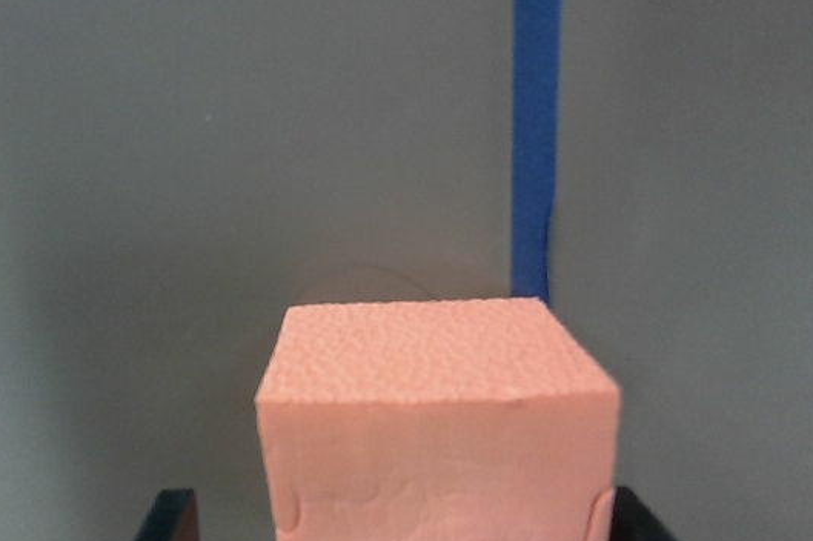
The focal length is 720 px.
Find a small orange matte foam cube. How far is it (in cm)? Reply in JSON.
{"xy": [440, 432], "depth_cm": 11.7}
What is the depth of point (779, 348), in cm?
17.4
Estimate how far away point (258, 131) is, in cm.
16.2
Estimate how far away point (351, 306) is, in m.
0.171
